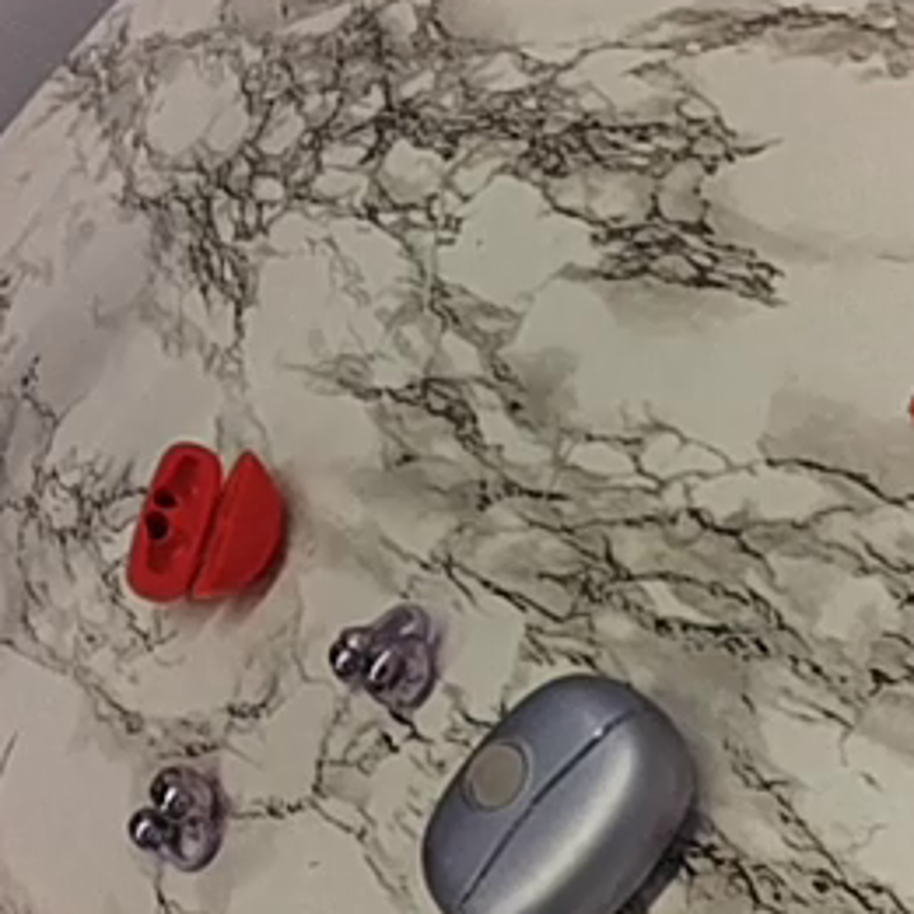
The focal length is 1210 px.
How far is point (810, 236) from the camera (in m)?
0.312
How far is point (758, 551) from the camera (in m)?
0.274
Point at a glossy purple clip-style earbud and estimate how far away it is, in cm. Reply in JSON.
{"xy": [386, 656], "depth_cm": 30.3}
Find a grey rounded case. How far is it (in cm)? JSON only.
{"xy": [555, 821], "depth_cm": 23.2}
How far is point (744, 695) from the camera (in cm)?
25.7
